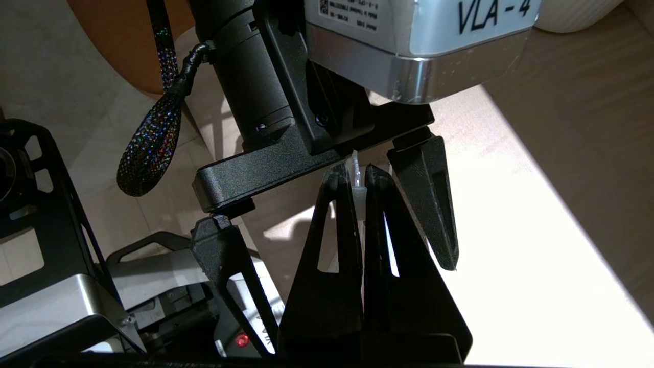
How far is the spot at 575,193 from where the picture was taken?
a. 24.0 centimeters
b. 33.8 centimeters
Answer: a
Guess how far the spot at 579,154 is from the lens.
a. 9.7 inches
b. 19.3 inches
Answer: a
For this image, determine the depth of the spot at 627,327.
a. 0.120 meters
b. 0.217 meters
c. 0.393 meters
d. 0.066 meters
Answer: b
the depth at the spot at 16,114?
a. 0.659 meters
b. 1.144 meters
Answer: b
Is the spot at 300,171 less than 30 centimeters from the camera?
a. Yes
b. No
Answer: a
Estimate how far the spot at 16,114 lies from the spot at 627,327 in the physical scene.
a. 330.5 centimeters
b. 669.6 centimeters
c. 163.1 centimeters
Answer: c
